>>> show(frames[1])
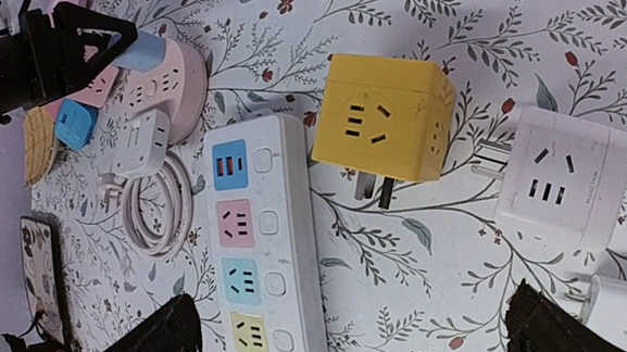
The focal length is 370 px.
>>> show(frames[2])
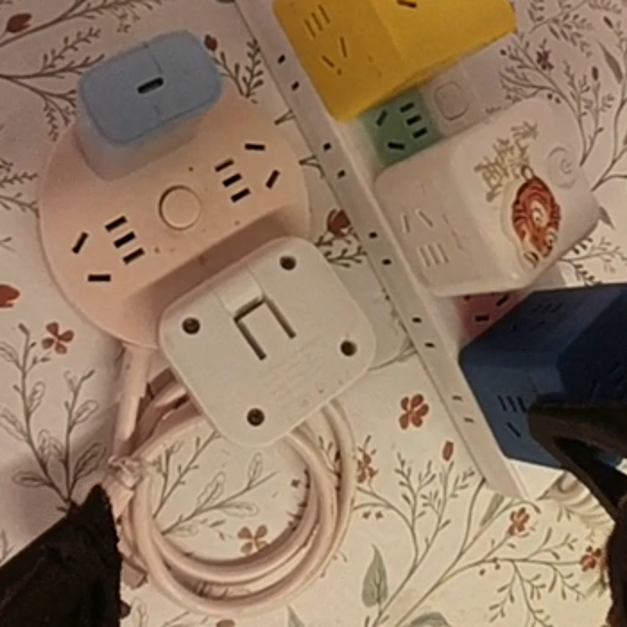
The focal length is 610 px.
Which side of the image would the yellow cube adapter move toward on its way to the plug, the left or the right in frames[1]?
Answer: right
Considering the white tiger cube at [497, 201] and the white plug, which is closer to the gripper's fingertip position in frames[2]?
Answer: the white plug
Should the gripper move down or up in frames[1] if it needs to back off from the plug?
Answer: down
